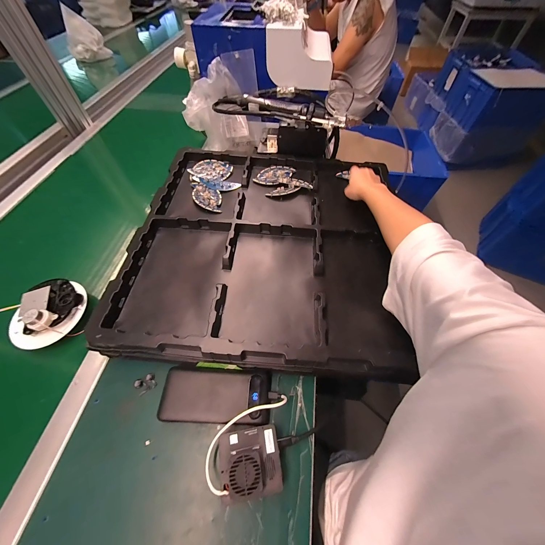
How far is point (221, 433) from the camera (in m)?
0.316
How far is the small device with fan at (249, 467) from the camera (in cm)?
30.5
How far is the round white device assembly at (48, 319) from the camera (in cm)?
40.8
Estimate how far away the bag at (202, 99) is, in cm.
62.4
